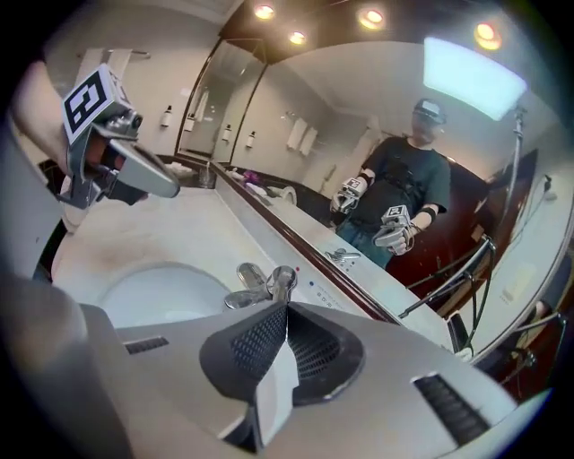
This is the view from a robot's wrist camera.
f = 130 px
Judge whether the spot at x=278, y=156 lies more than 30 inches away from the camera.

Yes.

Give me the depth of the spot at x=282, y=108. No need to be exact. Say it as you would aloud.

Forty-six inches.

The spot at x=352, y=213 from the spot at x=237, y=194, distance? No need to be exact. Say it as you would aloud.

Twenty-six inches.

Tell me the distance from the viewpoint to the spot at x=237, y=194. No need to be exact. Say it as you would aloud.

Twenty-two inches.

